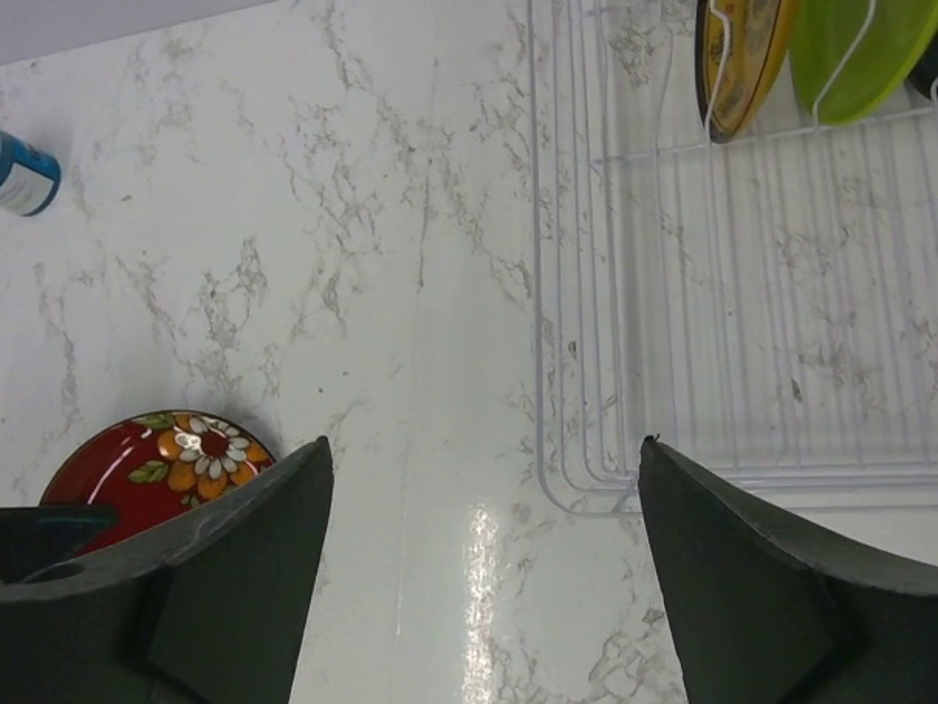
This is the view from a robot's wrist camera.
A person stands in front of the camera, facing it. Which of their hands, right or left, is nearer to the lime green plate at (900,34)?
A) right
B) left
B) left

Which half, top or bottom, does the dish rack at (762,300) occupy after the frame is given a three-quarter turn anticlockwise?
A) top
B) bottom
B) bottom

